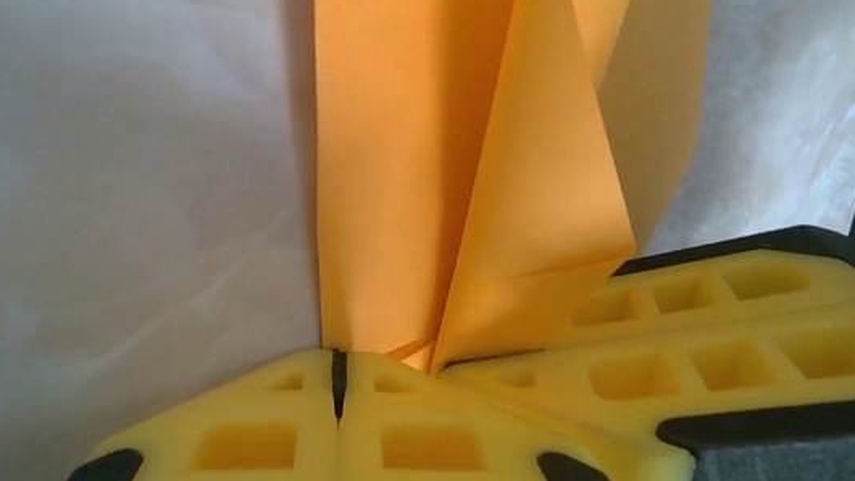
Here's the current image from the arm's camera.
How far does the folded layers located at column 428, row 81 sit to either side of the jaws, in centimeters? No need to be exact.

Right 1 cm

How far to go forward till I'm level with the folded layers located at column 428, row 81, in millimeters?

11 mm

